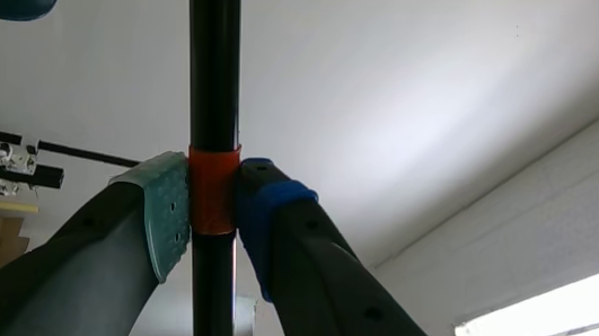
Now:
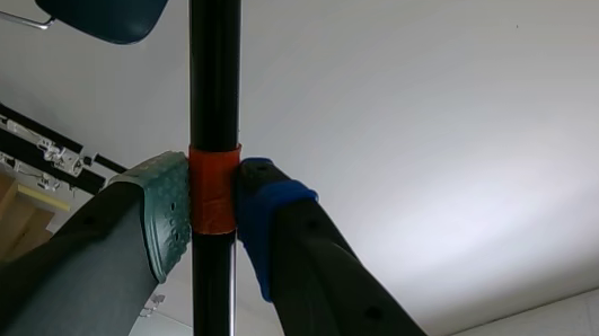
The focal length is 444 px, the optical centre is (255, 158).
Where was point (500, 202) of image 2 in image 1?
[447, 93]
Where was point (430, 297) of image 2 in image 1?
[405, 201]
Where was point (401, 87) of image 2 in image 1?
[327, 1]
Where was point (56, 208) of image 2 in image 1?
[24, 212]
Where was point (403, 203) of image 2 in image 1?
[358, 117]
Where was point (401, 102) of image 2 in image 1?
[331, 16]
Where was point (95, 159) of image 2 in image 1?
[38, 146]
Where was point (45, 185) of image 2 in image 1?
[4, 191]
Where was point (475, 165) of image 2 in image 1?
[416, 62]
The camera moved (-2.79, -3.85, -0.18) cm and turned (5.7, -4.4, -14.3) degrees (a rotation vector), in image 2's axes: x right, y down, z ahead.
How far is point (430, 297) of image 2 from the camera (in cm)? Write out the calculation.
Match in image 1: (405, 201)
Lens distortion: small
With the camera's turn undone = (405, 201) rotated by (-5.7, 4.4, 14.3) degrees = (425, 290)
Shift in y = 290 - 297 = -7 px, too small to triangulate
Depth by eye ≈ 190.7 cm
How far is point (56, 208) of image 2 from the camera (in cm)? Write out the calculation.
Match in image 1: (24, 212)
Lens distortion: small
With the camera's turn undone = (24, 212) rotated by (-5.7, 4.4, 14.3) degrees = (52, 201)
Shift in y = 201 - 208 = -7 px, too small to triangulate
Depth by eye ≈ 221.9 cm
